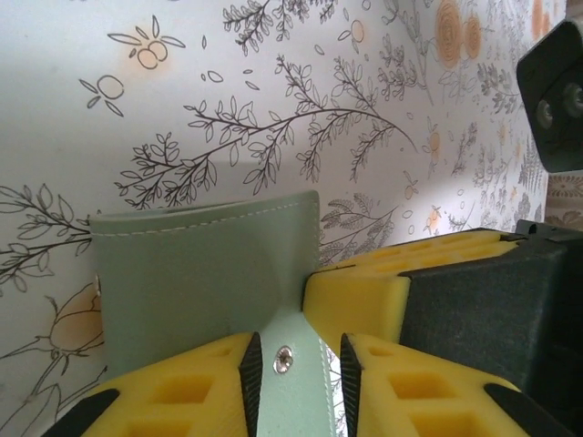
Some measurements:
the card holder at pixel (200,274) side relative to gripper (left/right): left
